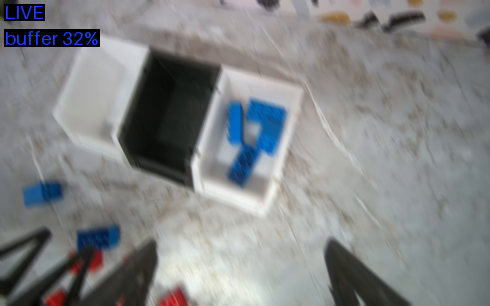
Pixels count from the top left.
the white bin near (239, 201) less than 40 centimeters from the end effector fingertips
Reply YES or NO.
YES

